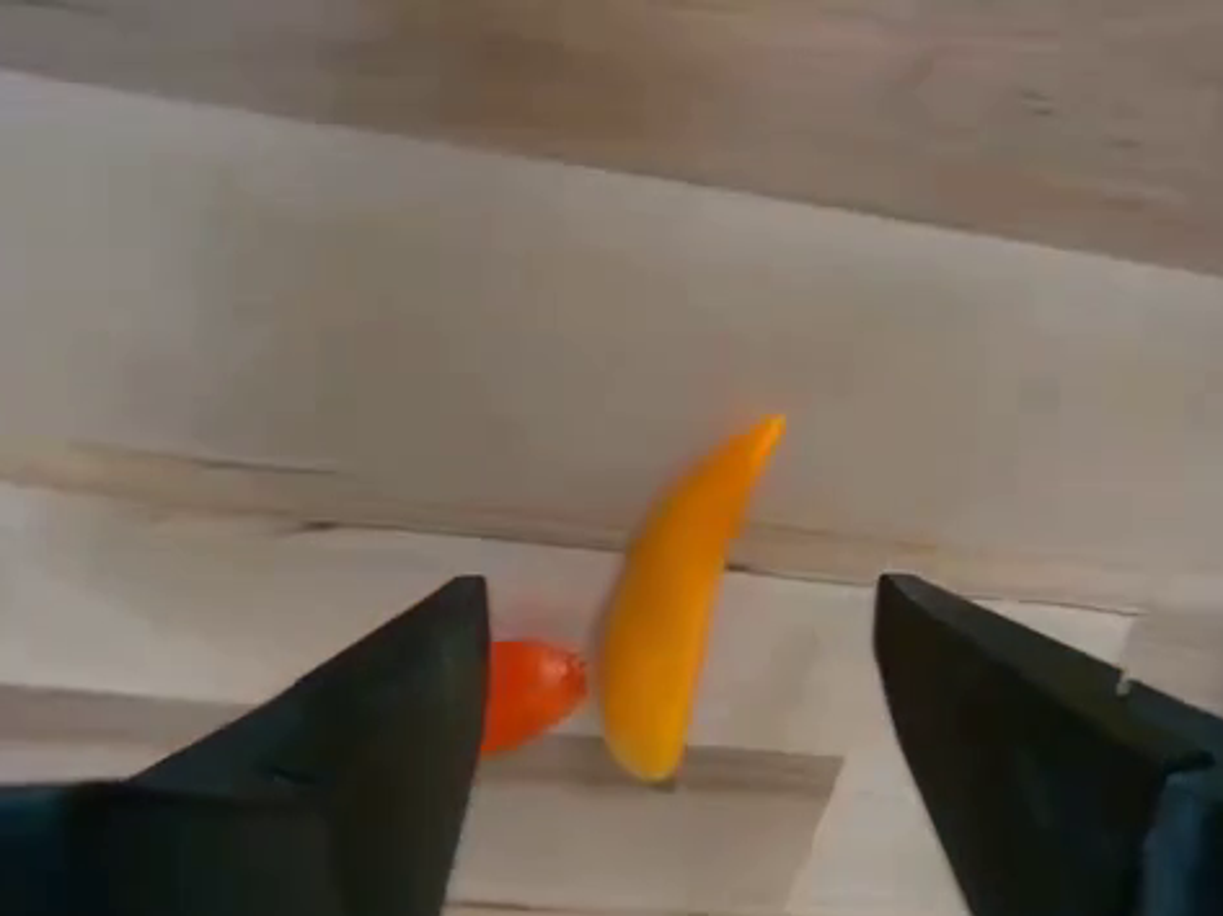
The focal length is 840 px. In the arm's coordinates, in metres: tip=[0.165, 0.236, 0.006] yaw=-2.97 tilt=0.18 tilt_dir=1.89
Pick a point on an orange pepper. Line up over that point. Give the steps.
Orange pepper: pixel (539, 674)
Spot straight below the gripper: (697, 578)
Offset right in the image ≈ -0.022 m
Offset up in the image ≈ -0.017 m
Image right, in the arm's axes = (cos(yaw), sin(yaw)) = (cos(-2.97), sin(-2.97)) = (-0.985, -0.171)
Image up, in the arm's axes = (-sin(yaw), cos(yaw)) = (0.171, -0.985)
Move = offset right * image right + offset up * image up = -0.022 * (-0.985, -0.171) + (-0.017) * (0.171, -0.985) = (0.019, 0.021) m
Target = tip + move = (0.165, 0.236) + (0.019, 0.021) = (0.184, 0.257) m
Length of the move = sqrt(0.019^2 + 0.021^2) = 0.028 m
Lined up before moving (within 0.02 m)? 0.028 >= 0.02, so no
